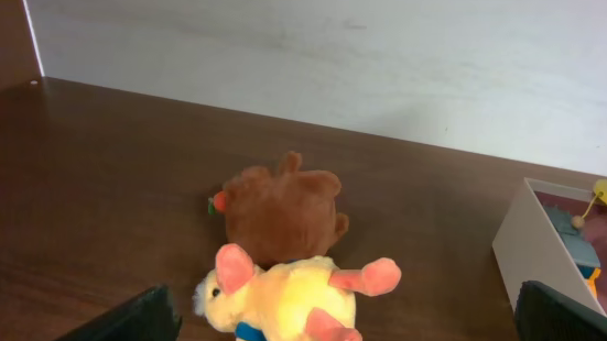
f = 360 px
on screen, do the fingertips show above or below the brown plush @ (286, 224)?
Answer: The fingertips appear below the brown plush @ (286, 224) in the photo.
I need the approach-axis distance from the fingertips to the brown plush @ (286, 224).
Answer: The brown plush @ (286, 224) is 6.8 in ahead.
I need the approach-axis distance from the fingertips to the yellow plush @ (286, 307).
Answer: The yellow plush @ (286, 307) is 3.5 in ahead.
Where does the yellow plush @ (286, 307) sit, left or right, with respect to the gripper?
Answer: Left.
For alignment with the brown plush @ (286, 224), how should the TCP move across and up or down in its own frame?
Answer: It's 2.0 in left and 3.6 in down.
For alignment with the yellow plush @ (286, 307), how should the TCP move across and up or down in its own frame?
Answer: Move 1.5 in left and 3.8 in down.
